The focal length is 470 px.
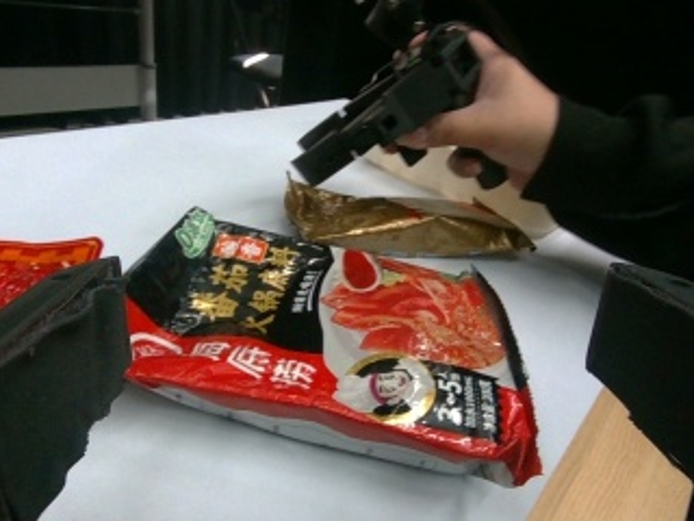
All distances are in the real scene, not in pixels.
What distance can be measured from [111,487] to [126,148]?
357 mm

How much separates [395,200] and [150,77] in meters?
1.72

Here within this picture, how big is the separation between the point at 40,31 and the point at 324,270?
1.93 m

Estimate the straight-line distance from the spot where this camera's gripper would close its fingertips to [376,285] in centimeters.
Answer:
15.0

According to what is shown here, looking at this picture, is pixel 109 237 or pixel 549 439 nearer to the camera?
pixel 549 439

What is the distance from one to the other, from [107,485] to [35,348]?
0.464ft

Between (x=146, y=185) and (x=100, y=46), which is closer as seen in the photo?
(x=146, y=185)

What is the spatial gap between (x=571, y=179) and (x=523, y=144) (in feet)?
0.14

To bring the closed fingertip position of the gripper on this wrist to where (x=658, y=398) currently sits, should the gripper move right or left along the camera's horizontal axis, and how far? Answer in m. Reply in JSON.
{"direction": "right", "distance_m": 0.048}

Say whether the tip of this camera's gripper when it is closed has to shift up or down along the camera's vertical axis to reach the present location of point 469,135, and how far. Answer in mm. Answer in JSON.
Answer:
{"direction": "up", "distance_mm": 90}

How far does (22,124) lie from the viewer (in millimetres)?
1776

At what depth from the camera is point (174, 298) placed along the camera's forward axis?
0.24 meters

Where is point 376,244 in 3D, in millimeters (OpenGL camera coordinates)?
(20, 12, -342)

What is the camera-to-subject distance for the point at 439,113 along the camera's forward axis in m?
0.31

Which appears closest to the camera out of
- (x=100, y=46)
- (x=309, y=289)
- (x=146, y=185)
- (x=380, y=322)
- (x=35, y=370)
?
(x=35, y=370)

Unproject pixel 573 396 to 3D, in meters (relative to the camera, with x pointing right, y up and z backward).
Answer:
(0.124, -0.075, -0.266)

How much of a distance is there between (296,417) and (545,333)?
194mm

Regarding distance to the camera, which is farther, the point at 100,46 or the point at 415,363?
the point at 100,46

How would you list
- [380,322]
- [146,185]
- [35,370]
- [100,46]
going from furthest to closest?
[100,46] → [146,185] → [380,322] → [35,370]

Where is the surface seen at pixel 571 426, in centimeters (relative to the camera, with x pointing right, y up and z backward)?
(11.4, -8.5, -24.7)

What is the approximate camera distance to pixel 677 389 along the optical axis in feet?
0.25

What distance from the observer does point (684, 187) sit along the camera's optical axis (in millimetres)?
317

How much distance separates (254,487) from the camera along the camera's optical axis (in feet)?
0.60

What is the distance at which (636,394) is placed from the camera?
0.08 meters

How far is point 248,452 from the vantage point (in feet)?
0.64

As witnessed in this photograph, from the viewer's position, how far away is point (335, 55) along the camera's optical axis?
4.471 feet

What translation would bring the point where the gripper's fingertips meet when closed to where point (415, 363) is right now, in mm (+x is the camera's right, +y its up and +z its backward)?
(27, -37, -92)
